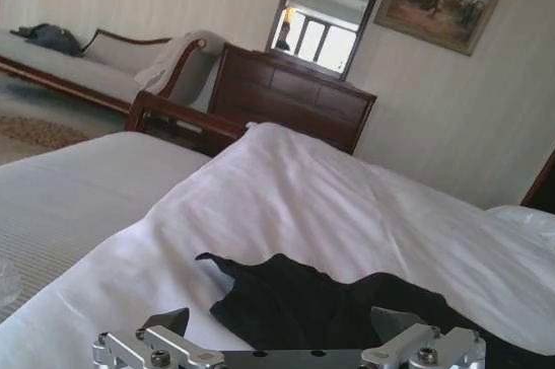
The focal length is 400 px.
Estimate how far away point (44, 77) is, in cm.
290.7
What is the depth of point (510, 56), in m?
3.088
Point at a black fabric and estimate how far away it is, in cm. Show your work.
Position in the image: (47, 35)
Edge pixels: (20, 27), (79, 46)
Span in the image = sqrt((79 - 20)^2 + (46 - 27)^2) = 62 px
Real span: about 48.2 cm
Distance from the camera = focal length * real span / span in the image = 400 * 48.2 / 62 = 311.0 cm
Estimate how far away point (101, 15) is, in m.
3.370
